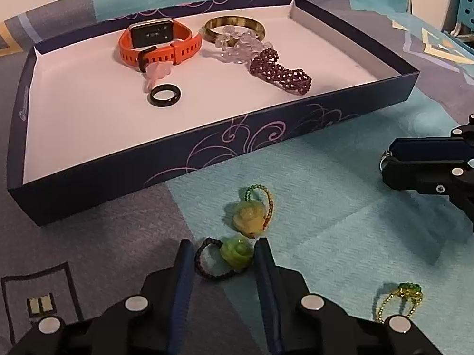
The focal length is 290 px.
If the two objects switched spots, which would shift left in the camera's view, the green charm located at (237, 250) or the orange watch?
The green charm.
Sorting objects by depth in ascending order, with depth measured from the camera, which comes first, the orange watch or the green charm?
The green charm.
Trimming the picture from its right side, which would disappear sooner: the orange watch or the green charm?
The green charm.
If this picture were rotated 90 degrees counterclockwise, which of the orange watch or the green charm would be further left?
The orange watch.
